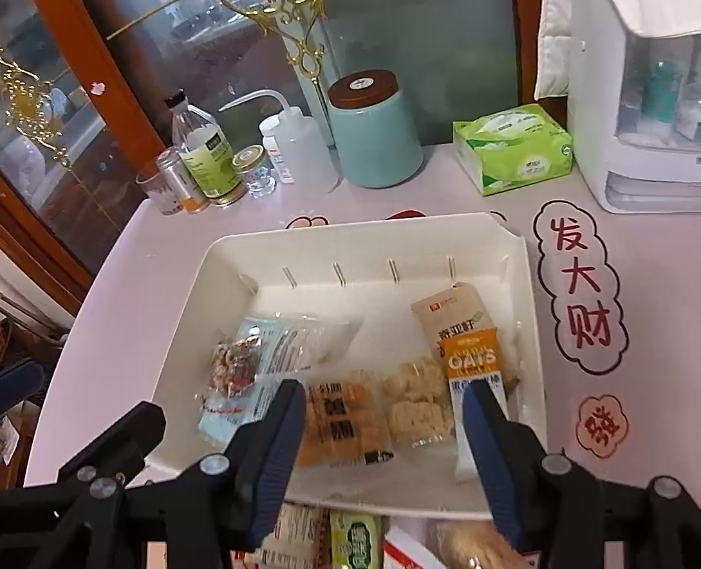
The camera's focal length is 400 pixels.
- Calculate the distance from point (181, 515) to the white tray at (362, 236). Give it in cm.
- The 3D distance between point (181, 515) and the white tray at (362, 236) comes to 32.8 centimetres.
- Estimate the true distance between point (535, 452) and point (604, 422). Give it in cm.
- In the real scene, point (535, 452) and point (604, 422) are separated by 26.8 centimetres, point to point.
- Give me the depth of point (181, 515). Give it in cm.
- The estimated depth of point (181, 515) from the camera is 6.3 centimetres.
- ok so point (399, 65) and the white tray at (362, 236), which one is further away from the camera in this shot
- In terms of distance to the camera, between point (399, 65) and the white tray at (362, 236) the larger belongs to point (399, 65).
- Guess how far point (604, 422) is from the lens. Give it in cm.
- The distance from the camera to point (604, 422) is 27.0 centimetres.
